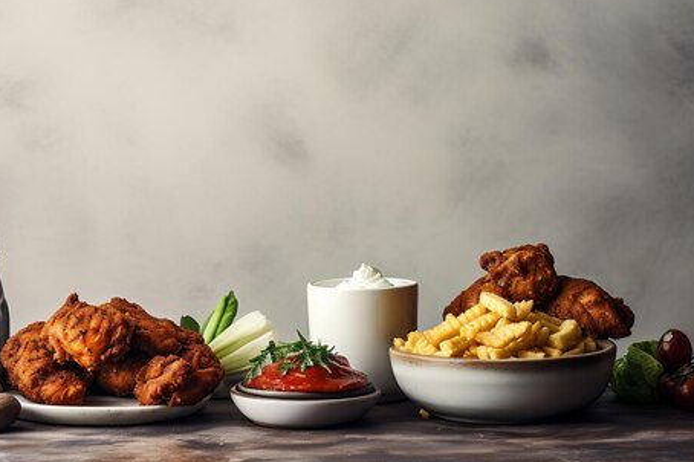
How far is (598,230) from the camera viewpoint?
13.6 feet

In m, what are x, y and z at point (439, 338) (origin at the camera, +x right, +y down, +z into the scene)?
(0.16, 0.19, 2.13)

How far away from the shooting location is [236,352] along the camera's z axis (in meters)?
2.42

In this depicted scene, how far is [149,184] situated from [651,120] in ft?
5.62

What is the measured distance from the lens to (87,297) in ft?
13.8

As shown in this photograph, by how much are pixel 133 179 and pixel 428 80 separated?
1.06 m

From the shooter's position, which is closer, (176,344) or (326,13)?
(176,344)

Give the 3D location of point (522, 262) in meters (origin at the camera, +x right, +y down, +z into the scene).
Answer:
(0.32, 0.06, 2.27)

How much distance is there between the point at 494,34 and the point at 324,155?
70 cm

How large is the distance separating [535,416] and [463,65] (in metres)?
2.18

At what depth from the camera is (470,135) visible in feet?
13.5

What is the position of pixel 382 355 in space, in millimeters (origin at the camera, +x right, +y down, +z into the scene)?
(67, 234, 2291)

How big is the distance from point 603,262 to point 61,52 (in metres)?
1.98

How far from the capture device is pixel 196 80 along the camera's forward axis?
4.09 metres

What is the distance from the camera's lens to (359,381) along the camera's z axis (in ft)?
6.97

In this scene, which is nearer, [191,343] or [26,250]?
[191,343]

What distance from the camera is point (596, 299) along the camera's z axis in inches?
87.8

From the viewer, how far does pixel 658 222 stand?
4154 millimetres

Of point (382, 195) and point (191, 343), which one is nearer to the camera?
point (191, 343)

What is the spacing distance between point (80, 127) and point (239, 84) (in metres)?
0.56

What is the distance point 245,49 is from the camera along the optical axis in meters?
4.08
